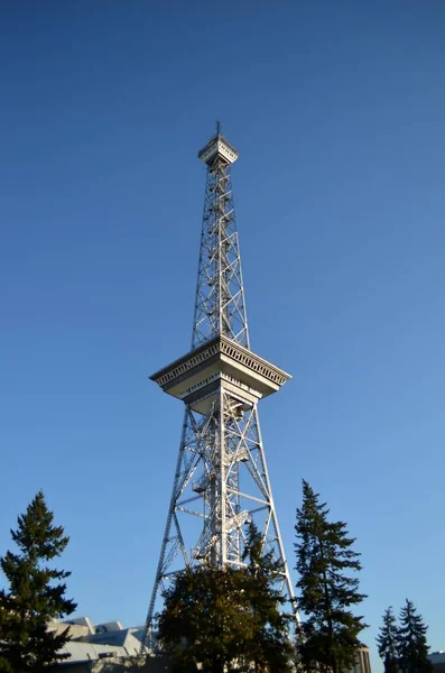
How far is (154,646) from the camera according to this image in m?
50.0

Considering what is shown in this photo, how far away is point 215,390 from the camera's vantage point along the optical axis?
5766 centimetres

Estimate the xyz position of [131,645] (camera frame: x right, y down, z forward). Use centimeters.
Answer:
(-925, 3148, 6281)

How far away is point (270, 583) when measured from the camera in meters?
36.2

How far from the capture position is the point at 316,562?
118ft

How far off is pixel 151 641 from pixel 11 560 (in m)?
23.7

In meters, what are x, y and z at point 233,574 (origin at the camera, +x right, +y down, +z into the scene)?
(0.63, 13.36, 34.56)

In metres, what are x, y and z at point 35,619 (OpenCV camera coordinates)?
(-9.69, 14.65, 31.91)

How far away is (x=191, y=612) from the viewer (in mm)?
32969

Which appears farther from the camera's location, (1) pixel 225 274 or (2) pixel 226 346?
(1) pixel 225 274

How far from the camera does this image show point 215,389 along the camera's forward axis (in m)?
57.7

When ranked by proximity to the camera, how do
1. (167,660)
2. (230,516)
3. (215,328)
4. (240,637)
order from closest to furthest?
1. (240,637)
2. (167,660)
3. (230,516)
4. (215,328)

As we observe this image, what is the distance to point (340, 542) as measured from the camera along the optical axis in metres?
36.7

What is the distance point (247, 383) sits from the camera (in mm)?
59719

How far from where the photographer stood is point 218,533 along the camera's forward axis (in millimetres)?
49250

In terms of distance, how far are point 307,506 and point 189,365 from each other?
926 inches

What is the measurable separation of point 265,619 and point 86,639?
40.5m

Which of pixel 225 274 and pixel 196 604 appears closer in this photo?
pixel 196 604

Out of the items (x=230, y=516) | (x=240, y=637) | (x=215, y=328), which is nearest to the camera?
(x=240, y=637)

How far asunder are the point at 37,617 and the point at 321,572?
51.9 feet

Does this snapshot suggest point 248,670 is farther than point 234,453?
No

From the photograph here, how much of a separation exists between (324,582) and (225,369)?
25.2 metres

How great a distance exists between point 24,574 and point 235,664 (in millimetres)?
12914
